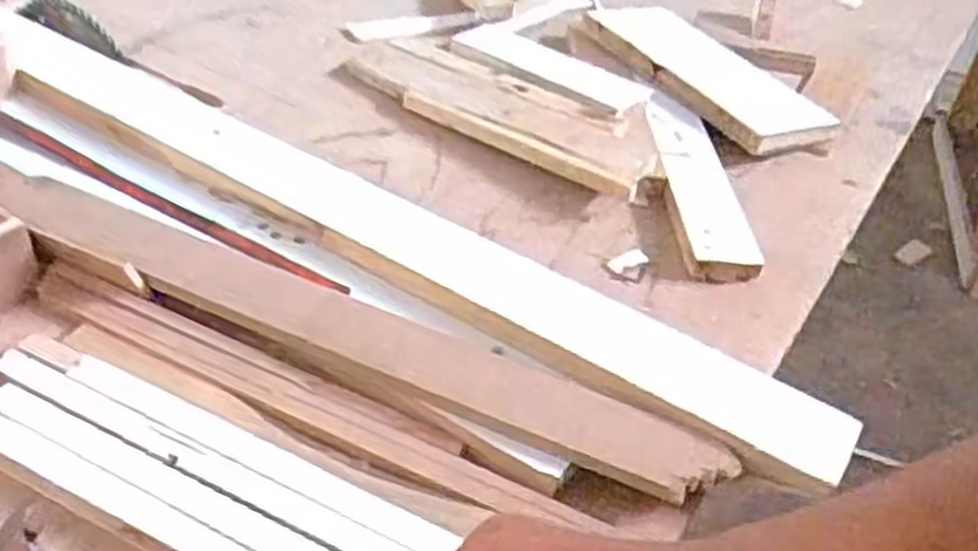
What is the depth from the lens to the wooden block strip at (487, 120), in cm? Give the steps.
Opposite edges: (342, 62), (661, 172)
Actual span across the line of sight: about 26.8 cm
Apparent span = sqrt((661 - 342)^2 + (172 - 62)^2) = 337 px
Focal length: about 920 px
Depth = focal length * actual span / apparent span = 920 * 26.8 / 337 = 73.2 cm
